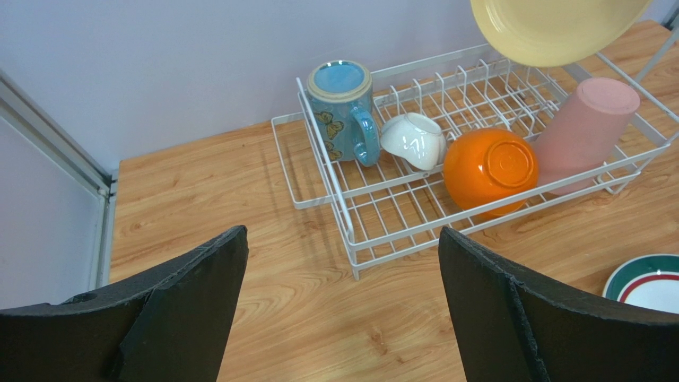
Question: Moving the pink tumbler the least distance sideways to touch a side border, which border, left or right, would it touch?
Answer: right

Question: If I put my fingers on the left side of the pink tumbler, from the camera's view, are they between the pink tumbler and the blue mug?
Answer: yes

